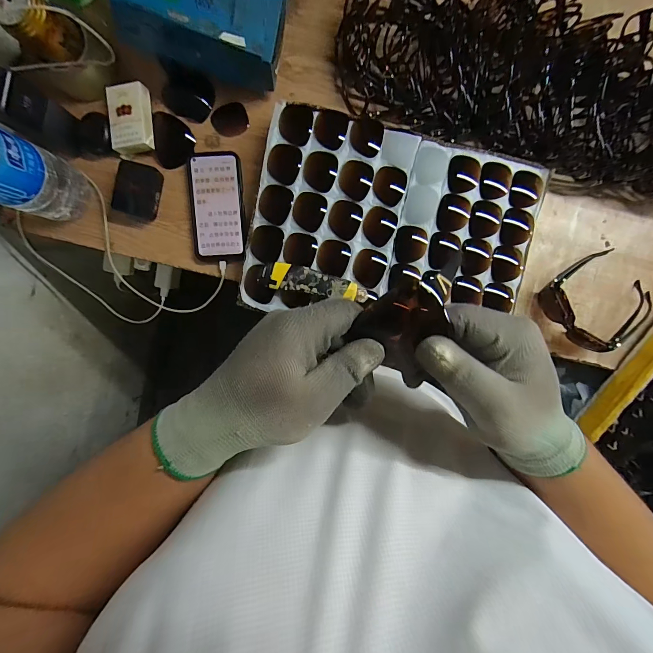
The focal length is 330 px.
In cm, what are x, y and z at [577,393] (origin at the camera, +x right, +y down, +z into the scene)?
(46.2, 12.4, 61.1)

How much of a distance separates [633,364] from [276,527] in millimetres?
654

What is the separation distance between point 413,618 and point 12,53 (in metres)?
0.785

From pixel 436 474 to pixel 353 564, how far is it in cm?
10.0

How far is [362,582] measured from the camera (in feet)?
0.568

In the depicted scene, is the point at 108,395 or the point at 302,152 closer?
the point at 302,152

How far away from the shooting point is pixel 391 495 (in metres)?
0.222

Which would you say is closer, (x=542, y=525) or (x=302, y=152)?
(x=542, y=525)

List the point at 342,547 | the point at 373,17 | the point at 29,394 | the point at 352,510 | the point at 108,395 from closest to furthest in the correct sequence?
the point at 342,547
the point at 352,510
the point at 373,17
the point at 29,394
the point at 108,395

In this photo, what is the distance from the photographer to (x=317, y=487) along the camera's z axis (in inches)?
8.63

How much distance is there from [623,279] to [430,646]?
66.2 cm

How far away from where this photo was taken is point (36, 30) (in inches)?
16.31

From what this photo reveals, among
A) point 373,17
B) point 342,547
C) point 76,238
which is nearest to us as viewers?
point 342,547

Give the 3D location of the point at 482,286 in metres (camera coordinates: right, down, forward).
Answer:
(0.240, -0.061, 0.511)

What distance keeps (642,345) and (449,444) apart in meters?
0.509

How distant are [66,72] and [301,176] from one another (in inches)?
14.35

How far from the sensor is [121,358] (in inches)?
38.90

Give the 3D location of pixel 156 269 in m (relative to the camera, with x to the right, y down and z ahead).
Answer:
(-0.315, -0.106, 0.615)

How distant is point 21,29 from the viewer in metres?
0.408

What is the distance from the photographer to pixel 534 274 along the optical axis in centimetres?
56.8

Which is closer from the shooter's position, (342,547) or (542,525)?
(342,547)

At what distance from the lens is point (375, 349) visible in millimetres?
215

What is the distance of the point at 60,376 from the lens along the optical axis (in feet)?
2.522
